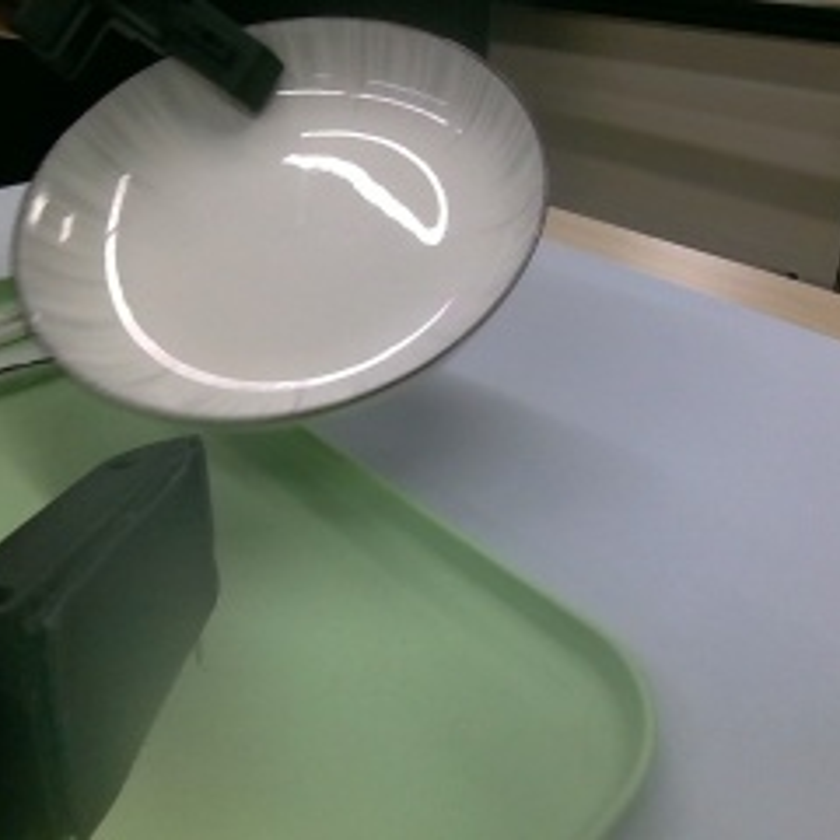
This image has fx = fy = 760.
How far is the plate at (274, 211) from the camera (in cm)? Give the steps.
True size ≈ 17.9 cm
Edge pixels: (31, 317), (534, 124)
Size in the image = sqrt((534 - 31)^2 + (317 - 124)^2) = 539 px
Depth = focal length * true size / size in the image = 760 * 17.9 / 539 = 25.2 cm
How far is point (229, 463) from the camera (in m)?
0.274
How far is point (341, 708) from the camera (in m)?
0.194
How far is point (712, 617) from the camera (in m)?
0.226
